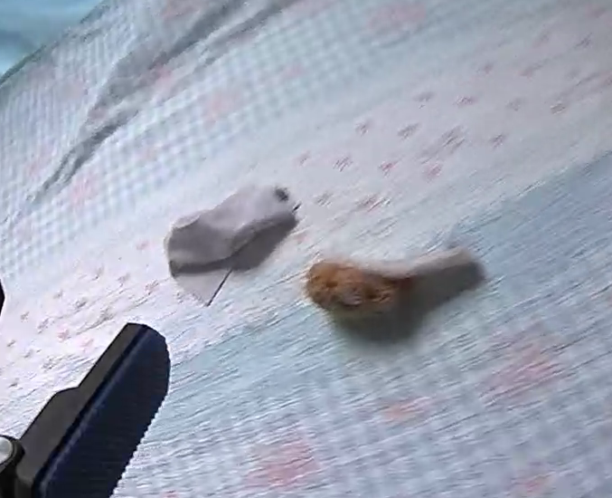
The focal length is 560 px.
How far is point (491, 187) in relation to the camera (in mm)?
427

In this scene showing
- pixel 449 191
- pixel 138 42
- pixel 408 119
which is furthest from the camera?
pixel 138 42

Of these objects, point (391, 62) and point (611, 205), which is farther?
point (391, 62)

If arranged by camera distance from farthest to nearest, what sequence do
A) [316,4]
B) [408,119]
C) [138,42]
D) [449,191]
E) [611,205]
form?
[138,42], [316,4], [408,119], [449,191], [611,205]

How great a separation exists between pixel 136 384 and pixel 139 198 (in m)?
0.489

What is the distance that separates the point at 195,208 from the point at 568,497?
0.408 metres

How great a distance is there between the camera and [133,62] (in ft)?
2.060

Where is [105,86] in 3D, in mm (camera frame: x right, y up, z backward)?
(-254, 190, -637)

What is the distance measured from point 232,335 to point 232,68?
29.5 cm

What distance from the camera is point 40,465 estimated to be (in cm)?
7.8

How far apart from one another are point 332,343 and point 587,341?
193 mm

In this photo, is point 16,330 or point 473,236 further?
point 16,330

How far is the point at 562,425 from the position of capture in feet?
1.122

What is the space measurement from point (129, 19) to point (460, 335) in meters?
0.553

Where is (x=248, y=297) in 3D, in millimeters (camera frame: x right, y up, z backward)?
(-50, -42, -477)

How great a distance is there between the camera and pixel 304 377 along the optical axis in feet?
1.419

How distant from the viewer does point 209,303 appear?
489 mm

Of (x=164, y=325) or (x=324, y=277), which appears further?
(x=164, y=325)

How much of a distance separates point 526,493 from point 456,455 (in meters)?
0.057

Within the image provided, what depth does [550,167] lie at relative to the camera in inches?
16.15

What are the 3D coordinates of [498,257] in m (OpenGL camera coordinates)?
(0.145, -0.008, -0.406)

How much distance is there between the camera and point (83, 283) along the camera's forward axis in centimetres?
55.9

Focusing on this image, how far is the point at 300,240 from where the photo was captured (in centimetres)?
47.8
